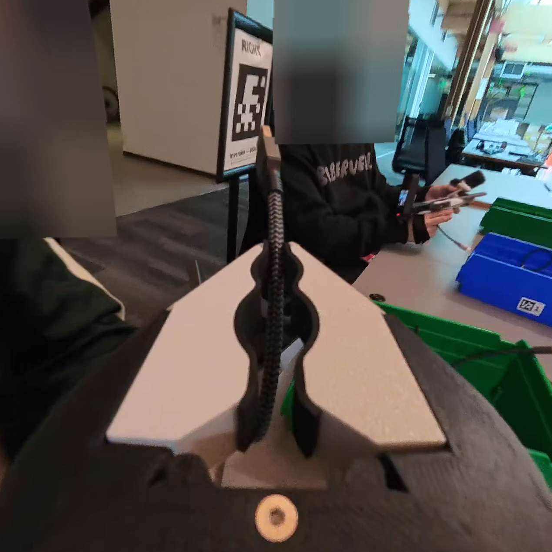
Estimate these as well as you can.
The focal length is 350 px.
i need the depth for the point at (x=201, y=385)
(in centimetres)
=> 7.4 cm
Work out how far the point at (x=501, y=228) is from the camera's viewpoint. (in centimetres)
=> 117.0 cm
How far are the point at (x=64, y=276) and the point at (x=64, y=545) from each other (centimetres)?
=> 41.7 cm
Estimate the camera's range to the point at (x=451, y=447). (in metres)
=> 0.063 m
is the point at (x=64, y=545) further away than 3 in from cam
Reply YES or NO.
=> NO
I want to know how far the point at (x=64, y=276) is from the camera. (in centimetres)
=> 40.4 cm
